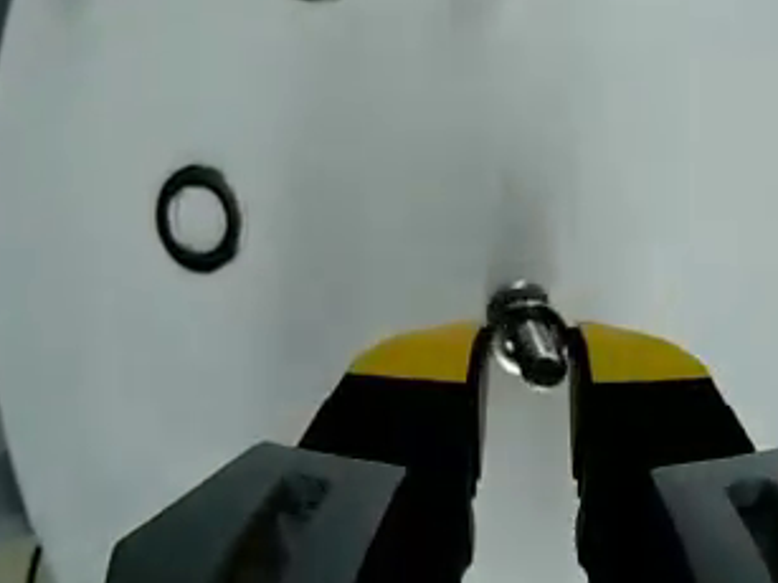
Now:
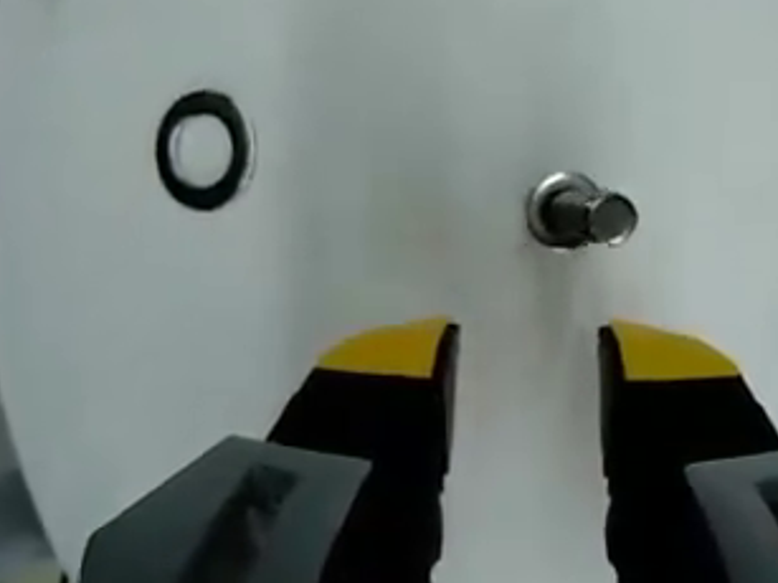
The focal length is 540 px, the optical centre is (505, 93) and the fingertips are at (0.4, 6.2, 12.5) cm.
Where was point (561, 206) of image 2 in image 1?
[515, 308]
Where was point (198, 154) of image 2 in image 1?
[195, 222]
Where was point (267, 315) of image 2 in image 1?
[253, 363]
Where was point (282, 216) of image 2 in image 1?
[271, 287]
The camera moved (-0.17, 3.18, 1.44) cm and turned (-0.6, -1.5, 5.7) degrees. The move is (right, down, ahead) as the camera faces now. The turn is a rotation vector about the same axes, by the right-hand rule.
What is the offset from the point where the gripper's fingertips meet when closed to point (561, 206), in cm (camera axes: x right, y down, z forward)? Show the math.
In image 1: (515, 308)
Lens distortion: too large to triangulate
Estimated depth ~ 13.2 cm
Right of the camera = (x - centre x) * depth / focal length = (561 - 505) * 13.2 / 540 = 1.4 cm
Down from the camera = (y - centre y) * depth / focal length = (206 - 93) * 13.2 / 540 = 2.8 cm
Offset = (right, down, depth) - fingertips = (1.4, 2.8, 13.2) - (0.4, 6.2, 12.5) = (1.0, -3.4, 0.7) cm
Between the fingers? no
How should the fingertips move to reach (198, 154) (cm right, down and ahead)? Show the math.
In image 1: (195, 222)
Lens distortion: too large to triangulate
Estimated depth ~ 14.1 cm
Right of the camera ~ -9.1 cm
Down from the camera ~ 1.8 cm
Offset = (right, down, depth) - fingertips = (-9.1, 1.8, 14.1) - (0.4, 6.2, 12.5) = (-9.5, -4.4, 1.6) cm
Between the fingers? no
